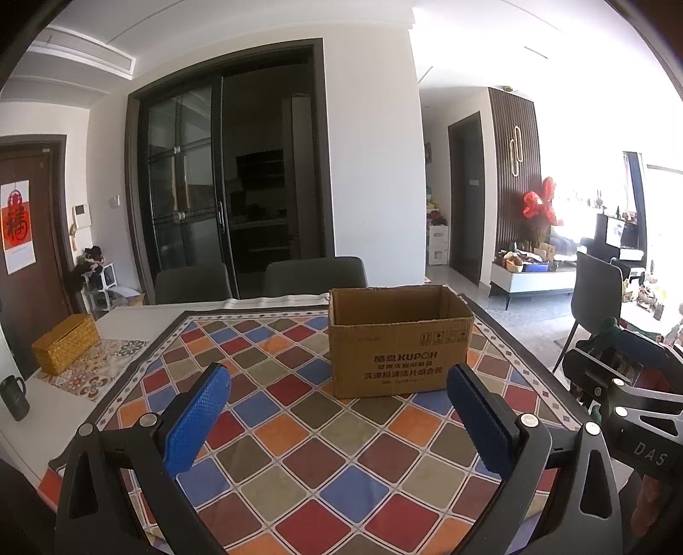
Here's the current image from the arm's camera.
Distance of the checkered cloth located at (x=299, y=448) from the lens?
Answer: around 33.4 cm
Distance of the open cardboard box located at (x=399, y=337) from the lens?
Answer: around 38.5 cm
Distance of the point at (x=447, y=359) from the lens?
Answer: around 40.1 cm
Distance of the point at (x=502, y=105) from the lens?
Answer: around 183.0 cm
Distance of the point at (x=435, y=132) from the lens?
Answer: around 338.5 cm
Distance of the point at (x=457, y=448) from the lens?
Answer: around 30.5 cm
